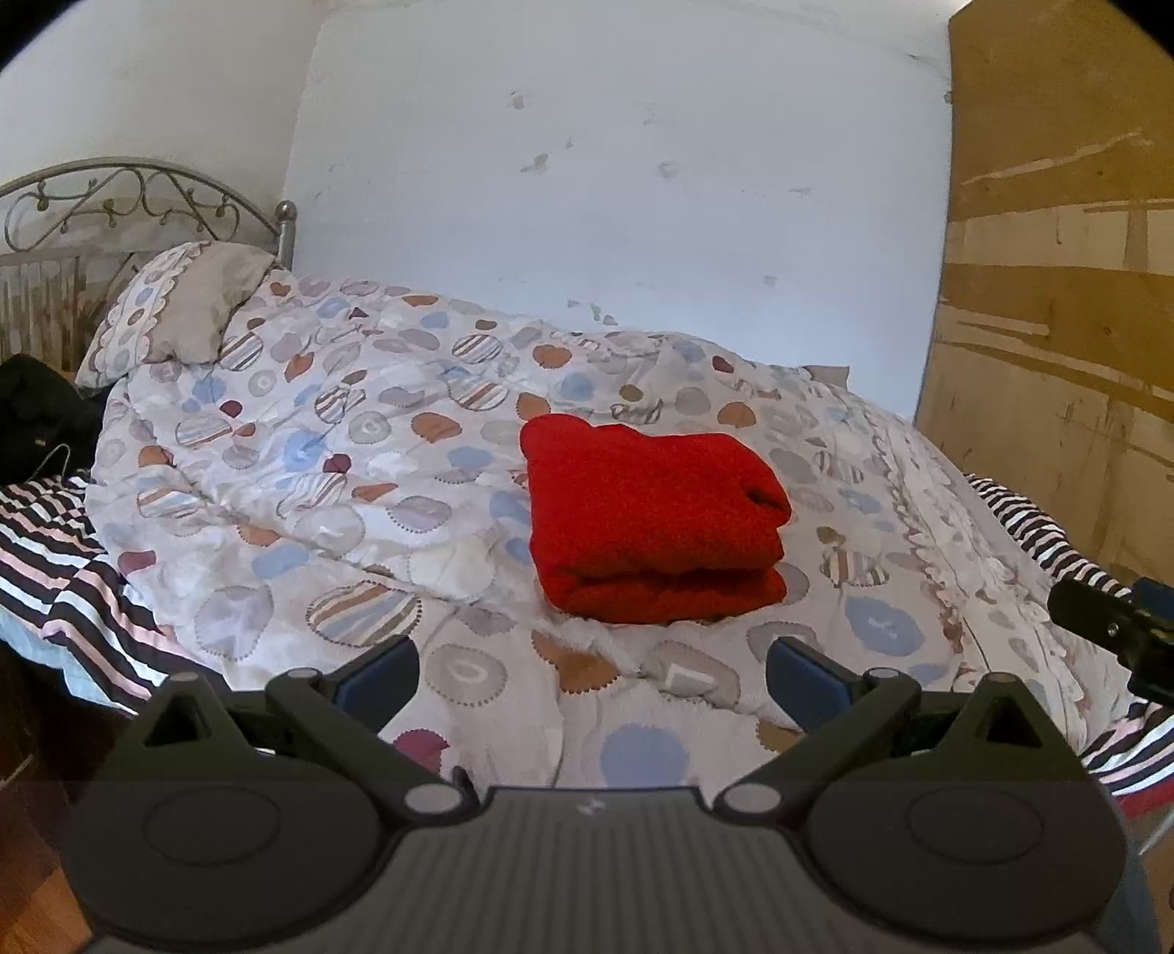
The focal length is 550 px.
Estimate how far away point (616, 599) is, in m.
0.349
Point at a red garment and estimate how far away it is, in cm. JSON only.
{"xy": [654, 522], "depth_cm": 34.1}
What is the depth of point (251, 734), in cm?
7.9
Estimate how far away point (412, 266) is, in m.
1.586
